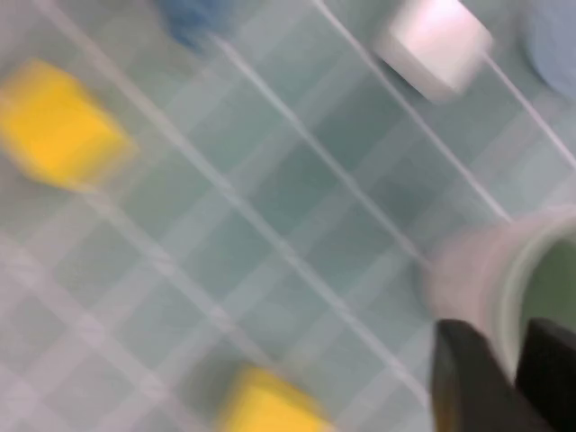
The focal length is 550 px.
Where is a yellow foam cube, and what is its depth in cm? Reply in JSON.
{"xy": [63, 139], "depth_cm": 25.1}
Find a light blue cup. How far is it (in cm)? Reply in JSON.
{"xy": [551, 17], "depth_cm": 31.7}
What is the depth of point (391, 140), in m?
0.307
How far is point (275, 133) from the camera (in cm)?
30.0
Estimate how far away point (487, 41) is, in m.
0.314
